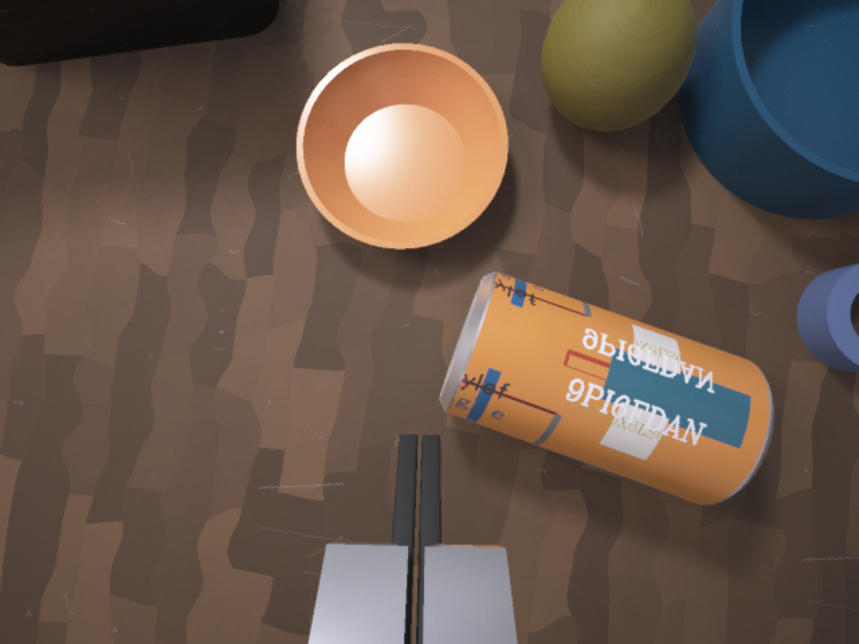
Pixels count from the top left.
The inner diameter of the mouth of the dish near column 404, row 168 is 10 cm.
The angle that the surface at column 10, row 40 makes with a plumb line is 0°.
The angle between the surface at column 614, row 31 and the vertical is 65°.
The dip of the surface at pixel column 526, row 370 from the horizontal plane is 10°.
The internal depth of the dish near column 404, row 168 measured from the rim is 2 cm.
